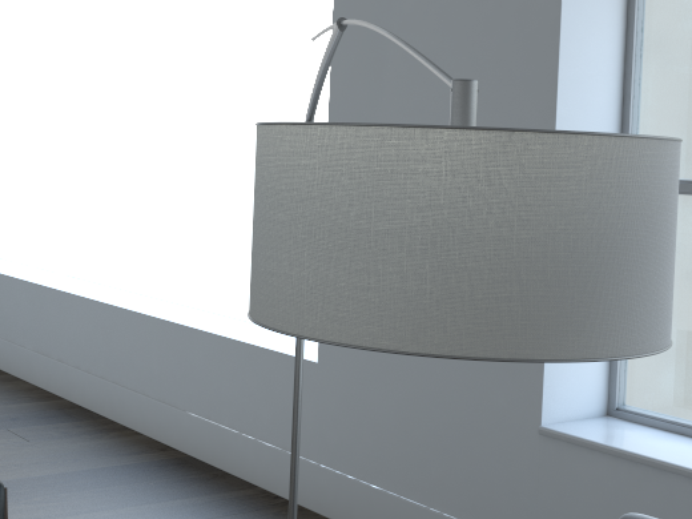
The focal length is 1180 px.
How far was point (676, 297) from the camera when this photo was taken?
48.6 feet

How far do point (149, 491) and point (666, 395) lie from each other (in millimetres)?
10436

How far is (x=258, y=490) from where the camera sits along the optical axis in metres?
5.05

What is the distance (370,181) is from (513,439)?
3060mm

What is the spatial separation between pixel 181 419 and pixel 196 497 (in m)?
0.74

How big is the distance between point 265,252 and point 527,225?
27 centimetres

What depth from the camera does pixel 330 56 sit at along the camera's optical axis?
2613 millimetres

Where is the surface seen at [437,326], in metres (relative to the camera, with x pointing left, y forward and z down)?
(-0.08, 1.05, 0.06)

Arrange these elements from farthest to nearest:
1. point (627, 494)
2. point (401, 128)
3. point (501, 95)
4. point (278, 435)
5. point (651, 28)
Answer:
point (651, 28)
point (278, 435)
point (501, 95)
point (627, 494)
point (401, 128)

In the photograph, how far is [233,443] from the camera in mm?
5250

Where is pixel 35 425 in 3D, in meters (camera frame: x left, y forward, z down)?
(1.57, 5.92, 0.84)

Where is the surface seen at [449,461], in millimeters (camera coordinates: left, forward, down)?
(-355, 4233, 700)

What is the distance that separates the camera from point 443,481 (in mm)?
4253

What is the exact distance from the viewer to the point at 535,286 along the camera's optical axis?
41.2 inches

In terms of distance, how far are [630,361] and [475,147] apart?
45.4ft

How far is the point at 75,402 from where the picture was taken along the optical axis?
21.2 ft

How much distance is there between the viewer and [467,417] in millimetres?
4156

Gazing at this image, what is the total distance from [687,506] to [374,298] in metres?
2.69

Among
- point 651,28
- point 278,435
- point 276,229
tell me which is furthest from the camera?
point 651,28

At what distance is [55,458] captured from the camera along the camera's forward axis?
533 cm

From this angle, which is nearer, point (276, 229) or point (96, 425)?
point (276, 229)

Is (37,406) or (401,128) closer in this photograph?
(401,128)
